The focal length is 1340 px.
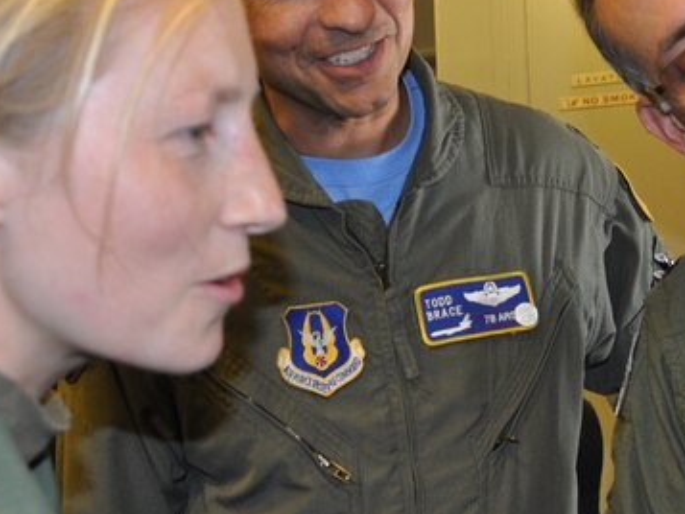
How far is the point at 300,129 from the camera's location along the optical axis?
200 cm

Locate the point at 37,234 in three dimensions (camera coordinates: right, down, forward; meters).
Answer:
(-0.24, -0.02, 1.10)

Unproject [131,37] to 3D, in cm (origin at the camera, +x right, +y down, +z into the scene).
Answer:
(-16, -17, 109)

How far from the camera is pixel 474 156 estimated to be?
2.01 meters

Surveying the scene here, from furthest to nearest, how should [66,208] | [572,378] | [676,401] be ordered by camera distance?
[572,378], [676,401], [66,208]

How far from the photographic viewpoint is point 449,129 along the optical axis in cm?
199

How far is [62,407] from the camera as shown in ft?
3.98

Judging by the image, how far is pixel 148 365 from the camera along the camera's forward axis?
1152mm

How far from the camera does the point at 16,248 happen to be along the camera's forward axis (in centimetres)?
110

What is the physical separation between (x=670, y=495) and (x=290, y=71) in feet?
2.55

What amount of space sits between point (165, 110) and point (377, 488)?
0.87 metres

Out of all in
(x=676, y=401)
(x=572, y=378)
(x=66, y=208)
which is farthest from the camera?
(x=572, y=378)

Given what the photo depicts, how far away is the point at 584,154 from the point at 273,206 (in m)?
1.05

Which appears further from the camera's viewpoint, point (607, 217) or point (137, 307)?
point (607, 217)

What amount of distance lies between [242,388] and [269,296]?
13 cm

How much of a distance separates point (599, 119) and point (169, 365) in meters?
3.42

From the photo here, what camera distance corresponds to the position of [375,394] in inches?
73.0

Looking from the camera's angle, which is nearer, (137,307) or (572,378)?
(137,307)

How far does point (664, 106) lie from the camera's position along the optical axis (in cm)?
176

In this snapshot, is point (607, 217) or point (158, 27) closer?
point (158, 27)

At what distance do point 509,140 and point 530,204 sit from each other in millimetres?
110

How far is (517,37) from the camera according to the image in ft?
15.0

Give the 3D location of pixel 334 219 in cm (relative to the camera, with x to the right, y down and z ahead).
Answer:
(-1, -5, 189)
